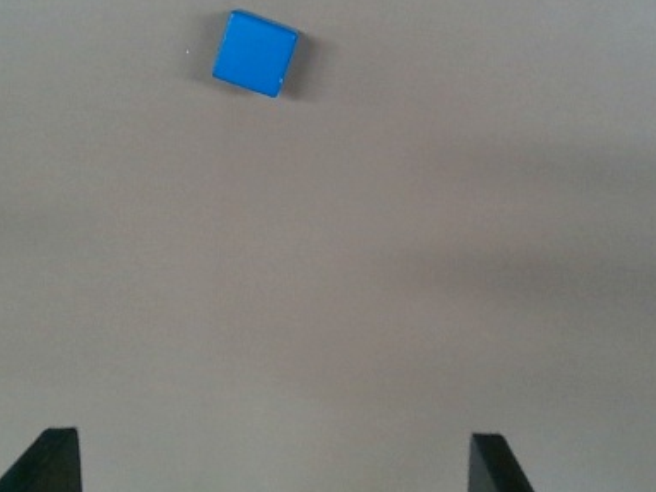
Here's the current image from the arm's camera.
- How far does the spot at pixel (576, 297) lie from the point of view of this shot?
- about 23.3 in
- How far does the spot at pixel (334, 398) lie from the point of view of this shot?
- about 24.8 in
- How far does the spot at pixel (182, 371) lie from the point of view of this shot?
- about 24.3 in
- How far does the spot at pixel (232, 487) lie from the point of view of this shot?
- about 26.3 in
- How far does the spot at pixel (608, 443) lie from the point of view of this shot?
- about 25.6 in
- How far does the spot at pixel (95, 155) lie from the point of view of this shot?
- about 21.3 in
